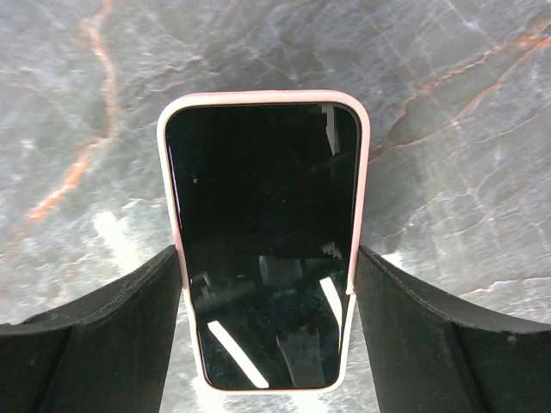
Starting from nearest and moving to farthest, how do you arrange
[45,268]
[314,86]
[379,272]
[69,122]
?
[379,272]
[314,86]
[69,122]
[45,268]

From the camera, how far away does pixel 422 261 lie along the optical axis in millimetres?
153

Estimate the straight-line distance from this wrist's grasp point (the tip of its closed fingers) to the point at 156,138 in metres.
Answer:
0.072

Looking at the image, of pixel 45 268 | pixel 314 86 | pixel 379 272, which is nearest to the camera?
pixel 379 272

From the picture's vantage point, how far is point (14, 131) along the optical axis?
159 mm

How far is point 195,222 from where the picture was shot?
0.432 feet

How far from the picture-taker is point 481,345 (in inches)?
2.25

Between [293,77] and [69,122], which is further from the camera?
[69,122]

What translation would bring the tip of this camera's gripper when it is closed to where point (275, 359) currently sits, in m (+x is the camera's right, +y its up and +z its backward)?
(0.002, -0.050, -0.007)

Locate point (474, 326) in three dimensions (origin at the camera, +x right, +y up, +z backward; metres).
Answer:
(0.038, -0.023, -0.063)

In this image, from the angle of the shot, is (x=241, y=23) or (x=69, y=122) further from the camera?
(x=69, y=122)

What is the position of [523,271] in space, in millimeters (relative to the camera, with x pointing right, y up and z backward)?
(111, -29, -148)

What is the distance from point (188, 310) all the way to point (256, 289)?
0.033 m

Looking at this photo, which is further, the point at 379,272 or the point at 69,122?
the point at 69,122

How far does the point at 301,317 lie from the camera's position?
0.483ft

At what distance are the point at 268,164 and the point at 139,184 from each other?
0.238 feet

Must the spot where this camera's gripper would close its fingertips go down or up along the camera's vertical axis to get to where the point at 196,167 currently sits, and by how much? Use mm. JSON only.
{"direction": "up", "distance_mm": 35}

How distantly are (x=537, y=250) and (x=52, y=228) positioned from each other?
0.234 metres

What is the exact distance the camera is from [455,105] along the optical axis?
0.127 m

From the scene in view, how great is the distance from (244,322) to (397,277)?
74 mm

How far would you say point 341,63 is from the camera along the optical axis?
0.128 metres

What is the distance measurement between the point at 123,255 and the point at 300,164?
11.2 centimetres

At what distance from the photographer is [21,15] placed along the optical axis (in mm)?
139

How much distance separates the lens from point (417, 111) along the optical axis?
0.427ft

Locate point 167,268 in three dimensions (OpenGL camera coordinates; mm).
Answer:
(-38, -22, -121)

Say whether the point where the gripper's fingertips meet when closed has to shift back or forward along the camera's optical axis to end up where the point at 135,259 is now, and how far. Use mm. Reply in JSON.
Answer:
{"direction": "forward", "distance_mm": 28}
